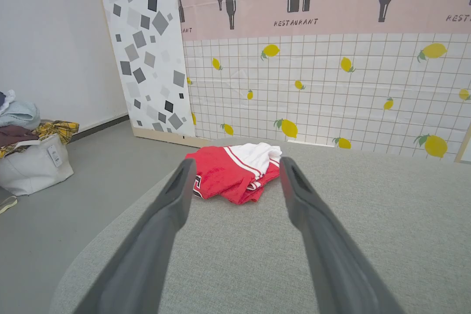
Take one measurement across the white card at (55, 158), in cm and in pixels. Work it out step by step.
Physical size ≈ 11.4 cm
Edges: (50, 146), (59, 166)
Size in the image = sqrt((59 - 50)^2 + (166 - 146)^2) = 22 px
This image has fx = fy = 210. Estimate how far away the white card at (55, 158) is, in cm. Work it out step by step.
Distance = focal length * physical size / size in the image = 210 * 11.4 / 22 = 108.8 cm
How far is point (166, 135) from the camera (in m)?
1.476
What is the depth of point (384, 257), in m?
0.246
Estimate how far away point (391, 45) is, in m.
0.765
